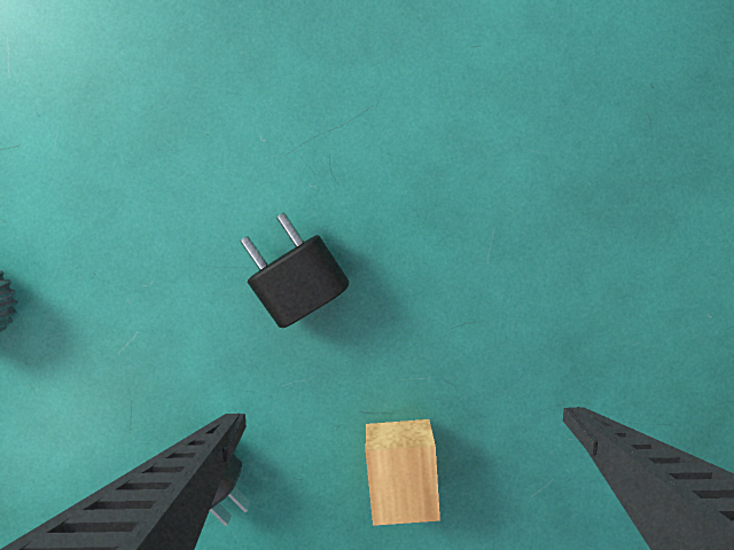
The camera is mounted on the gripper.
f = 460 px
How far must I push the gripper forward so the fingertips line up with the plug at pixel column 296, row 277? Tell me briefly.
Approx. 2.4 in.

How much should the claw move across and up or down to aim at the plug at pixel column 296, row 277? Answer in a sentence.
Go 1.6 in to the left and 1.1 in up.

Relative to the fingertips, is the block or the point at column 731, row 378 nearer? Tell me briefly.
Nearer: the block

